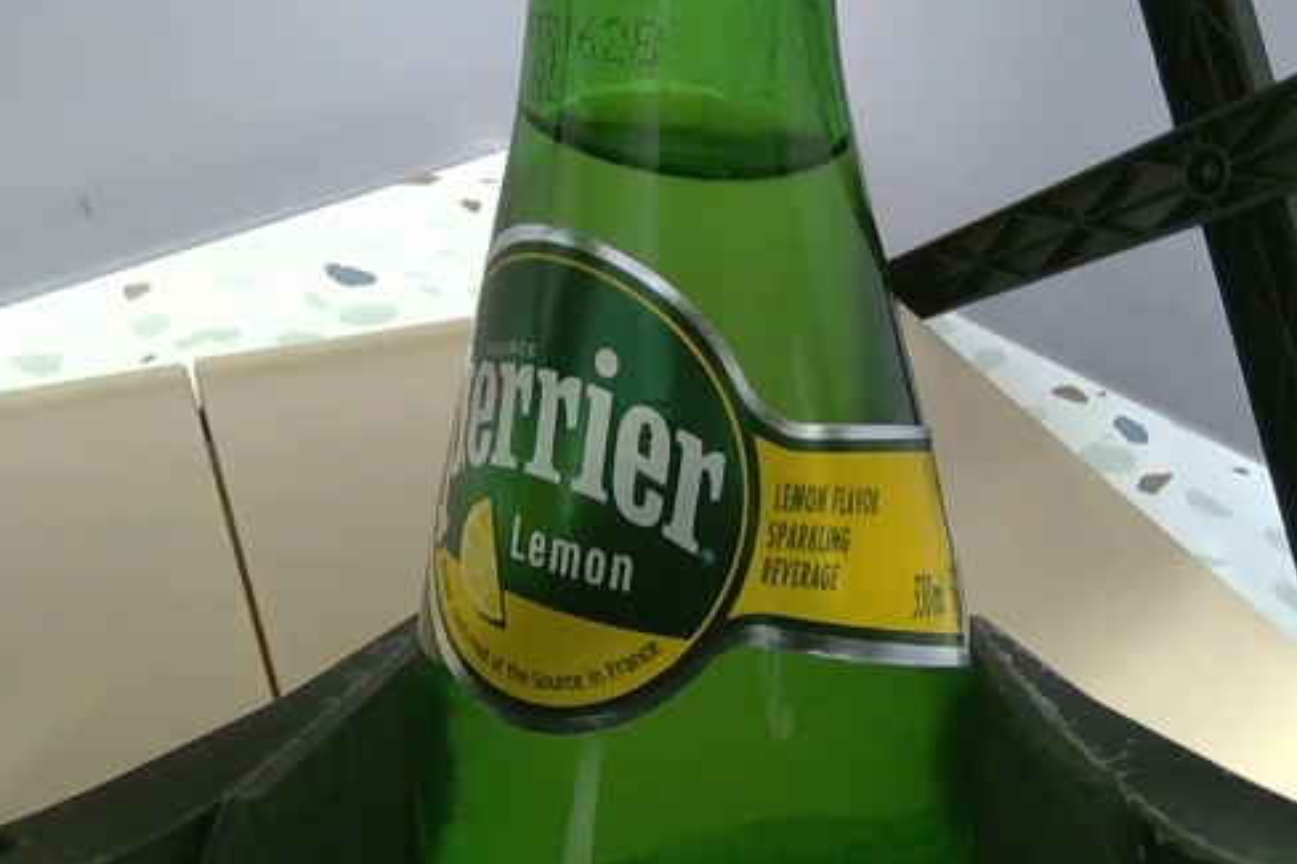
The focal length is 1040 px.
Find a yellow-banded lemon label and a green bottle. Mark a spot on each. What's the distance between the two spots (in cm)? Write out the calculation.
Yellow-banded lemon label: at (641, 527), depth ~ 9.3 cm
Green bottle: at (695, 822), depth ~ 9.7 cm
Difference in the image plane ~ 2.8 cm
Depth difference = 9.7 - 9.3 = 0.4 cm
Total distance = sqrt(difference in the image plane**2 + depth difference**2) = sqrt(2.8**2 + 0.4**2) = 2.8 cm
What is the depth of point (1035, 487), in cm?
30.2
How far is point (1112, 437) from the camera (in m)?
0.38
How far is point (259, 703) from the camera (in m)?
0.21
